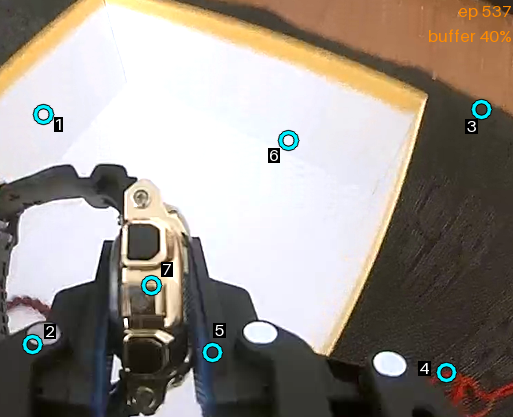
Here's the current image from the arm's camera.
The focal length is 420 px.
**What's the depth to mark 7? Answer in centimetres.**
9.1 cm

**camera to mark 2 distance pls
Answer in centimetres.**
7.1 cm

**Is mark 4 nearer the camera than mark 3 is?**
yes

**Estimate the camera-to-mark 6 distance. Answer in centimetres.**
30.5 cm

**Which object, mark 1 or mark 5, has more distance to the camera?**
mark 1

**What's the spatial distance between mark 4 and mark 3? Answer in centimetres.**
24.8 cm

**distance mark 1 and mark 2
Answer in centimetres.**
24.1 cm

